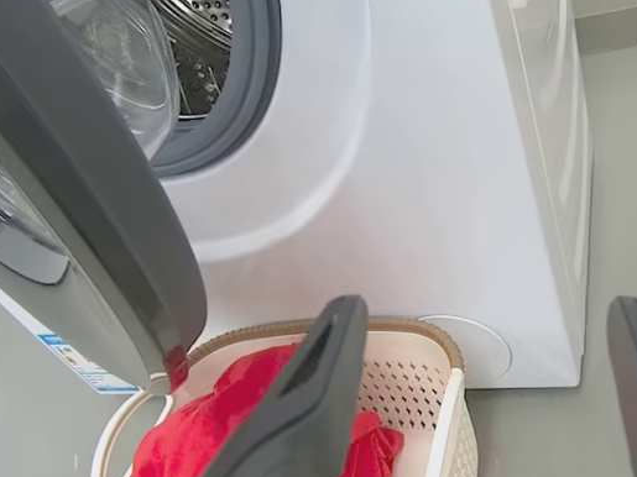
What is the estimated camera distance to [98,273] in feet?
0.911

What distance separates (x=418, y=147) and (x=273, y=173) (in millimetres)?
137

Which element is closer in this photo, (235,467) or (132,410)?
(235,467)

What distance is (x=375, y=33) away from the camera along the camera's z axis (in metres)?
0.387

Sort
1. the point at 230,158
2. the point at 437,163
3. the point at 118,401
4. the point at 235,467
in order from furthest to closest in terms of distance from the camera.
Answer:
the point at 118,401, the point at 230,158, the point at 437,163, the point at 235,467

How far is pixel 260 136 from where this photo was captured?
0.501m

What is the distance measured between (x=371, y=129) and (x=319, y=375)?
1.174 ft

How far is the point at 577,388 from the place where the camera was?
0.574 m

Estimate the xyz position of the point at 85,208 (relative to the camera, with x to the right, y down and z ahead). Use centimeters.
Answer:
(-8.7, -1.1, 25.9)

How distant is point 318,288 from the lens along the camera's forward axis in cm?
56.9

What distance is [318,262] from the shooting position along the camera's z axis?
546 mm

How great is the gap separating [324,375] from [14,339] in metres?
1.191

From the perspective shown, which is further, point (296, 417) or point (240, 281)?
point (240, 281)

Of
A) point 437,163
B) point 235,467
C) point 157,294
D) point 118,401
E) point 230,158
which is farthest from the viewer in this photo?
point 118,401

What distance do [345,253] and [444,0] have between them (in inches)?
9.24

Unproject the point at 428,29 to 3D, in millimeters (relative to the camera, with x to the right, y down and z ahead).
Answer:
(66, -129, 371)

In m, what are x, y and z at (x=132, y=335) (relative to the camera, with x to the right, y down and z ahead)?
(-0.085, 0.046, 0.310)

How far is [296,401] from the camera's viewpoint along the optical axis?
0.286 ft

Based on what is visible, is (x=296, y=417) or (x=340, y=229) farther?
(x=340, y=229)

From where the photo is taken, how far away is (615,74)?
41.40 inches

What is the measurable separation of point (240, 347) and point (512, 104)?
373 mm

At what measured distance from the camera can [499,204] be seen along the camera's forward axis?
0.437 metres

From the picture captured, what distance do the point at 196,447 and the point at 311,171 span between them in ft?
0.764
